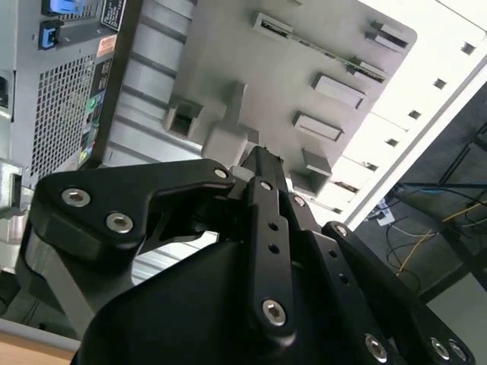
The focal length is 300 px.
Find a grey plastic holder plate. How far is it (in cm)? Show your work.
Position in the image: (225, 51)
Edges: (185, 43), (375, 101)
Apparent span = √((375 − 185)² + (101 − 43)²) = 199 px
Actual span ≈ 21.6 cm
Distance from the camera = focal length × actual span ÷ apparent span = 300 × 21.6 ÷ 199 = 32.6 cm
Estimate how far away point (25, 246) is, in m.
0.078
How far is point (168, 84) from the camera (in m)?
0.344
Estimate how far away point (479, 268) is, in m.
1.173
